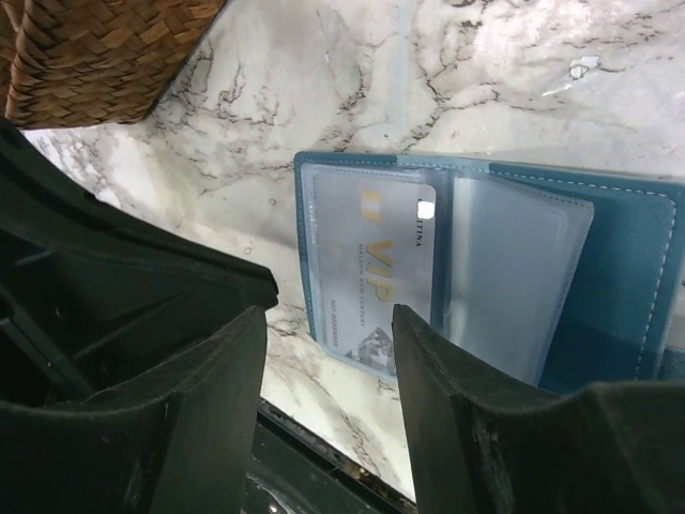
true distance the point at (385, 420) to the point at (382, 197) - 126 mm
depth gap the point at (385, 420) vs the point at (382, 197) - 64 mm
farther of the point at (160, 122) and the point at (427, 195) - the point at (160, 122)
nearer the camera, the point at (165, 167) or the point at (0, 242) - the point at (0, 242)
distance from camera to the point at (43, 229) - 134 mm
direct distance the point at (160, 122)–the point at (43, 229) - 168 mm
